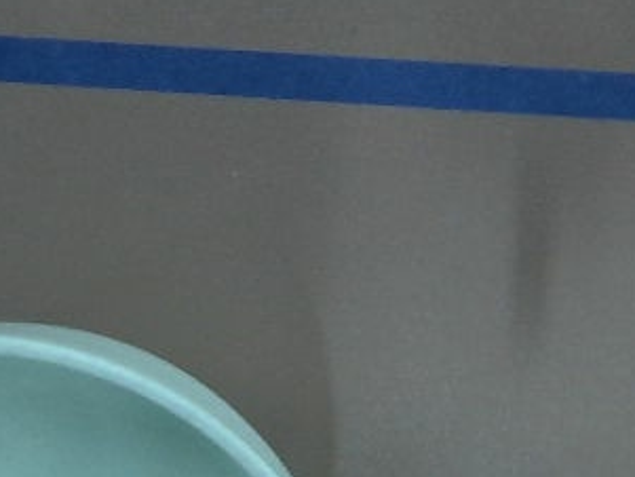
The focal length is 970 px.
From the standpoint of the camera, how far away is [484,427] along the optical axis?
223 millimetres

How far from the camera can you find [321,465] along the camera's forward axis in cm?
22.5

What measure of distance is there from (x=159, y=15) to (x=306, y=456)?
0.10 meters

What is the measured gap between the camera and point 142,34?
205 mm

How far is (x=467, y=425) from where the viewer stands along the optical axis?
0.22 metres

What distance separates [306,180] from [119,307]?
5.1 cm

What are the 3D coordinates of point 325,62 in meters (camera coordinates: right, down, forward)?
(0.002, -0.038, 0.206)

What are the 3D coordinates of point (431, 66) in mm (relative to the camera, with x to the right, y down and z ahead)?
(24, -36, 207)

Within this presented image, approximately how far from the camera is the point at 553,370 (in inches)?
8.69

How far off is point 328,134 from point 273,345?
0.161ft

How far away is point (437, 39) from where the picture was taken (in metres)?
0.21

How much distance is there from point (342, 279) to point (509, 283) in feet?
0.12

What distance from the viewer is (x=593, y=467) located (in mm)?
225

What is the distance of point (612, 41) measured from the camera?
206 millimetres

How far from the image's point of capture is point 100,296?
21.7 cm

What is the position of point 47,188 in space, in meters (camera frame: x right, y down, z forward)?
(-0.060, -0.011, 0.212)

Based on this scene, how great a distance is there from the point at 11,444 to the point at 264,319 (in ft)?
0.21
